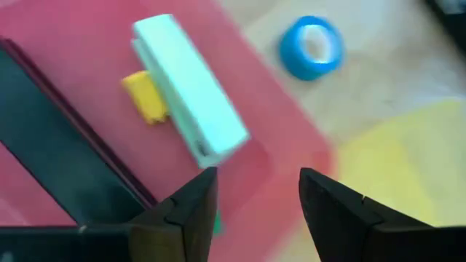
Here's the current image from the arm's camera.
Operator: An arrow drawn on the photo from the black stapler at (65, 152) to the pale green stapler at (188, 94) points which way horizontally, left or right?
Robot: right
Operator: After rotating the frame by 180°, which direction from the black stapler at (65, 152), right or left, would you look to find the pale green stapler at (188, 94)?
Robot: left
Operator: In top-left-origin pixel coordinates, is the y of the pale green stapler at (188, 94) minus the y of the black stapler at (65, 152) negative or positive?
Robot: negative
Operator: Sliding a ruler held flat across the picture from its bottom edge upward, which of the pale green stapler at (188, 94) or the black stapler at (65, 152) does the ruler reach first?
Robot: the black stapler
